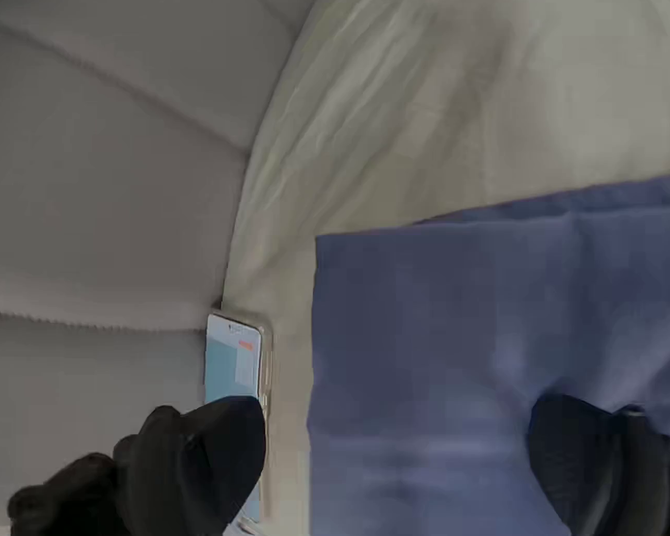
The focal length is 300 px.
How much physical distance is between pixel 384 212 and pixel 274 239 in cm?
8.9

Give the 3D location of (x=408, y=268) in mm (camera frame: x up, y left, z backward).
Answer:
(0, -36, -143)

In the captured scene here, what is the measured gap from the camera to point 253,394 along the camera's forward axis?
196mm

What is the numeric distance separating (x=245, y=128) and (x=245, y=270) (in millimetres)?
122

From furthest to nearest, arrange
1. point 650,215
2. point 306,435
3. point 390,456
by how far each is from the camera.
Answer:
point 306,435, point 390,456, point 650,215

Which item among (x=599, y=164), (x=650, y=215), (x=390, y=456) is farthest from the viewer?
(x=390, y=456)

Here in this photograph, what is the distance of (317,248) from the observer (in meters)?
0.185

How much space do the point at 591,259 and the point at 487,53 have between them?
5.50 inches

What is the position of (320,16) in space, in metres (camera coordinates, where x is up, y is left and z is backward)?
(0.268, 0.031, -0.246)

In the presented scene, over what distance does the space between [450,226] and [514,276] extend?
0.129 feet

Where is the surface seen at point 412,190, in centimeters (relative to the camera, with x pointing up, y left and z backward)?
(4.3, -4.2, -15.4)

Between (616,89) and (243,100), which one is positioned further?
(243,100)

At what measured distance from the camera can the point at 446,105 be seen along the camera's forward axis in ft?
0.482

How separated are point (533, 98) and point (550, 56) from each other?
0.121 feet

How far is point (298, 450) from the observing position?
0.177 m

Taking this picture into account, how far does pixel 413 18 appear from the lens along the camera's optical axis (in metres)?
0.171

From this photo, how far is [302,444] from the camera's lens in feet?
0.575

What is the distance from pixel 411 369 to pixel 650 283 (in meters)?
0.120

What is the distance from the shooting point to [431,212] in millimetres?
146

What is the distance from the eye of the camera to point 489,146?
5.12 inches

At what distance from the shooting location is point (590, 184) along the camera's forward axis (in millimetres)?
98

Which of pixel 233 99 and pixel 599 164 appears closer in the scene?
pixel 599 164
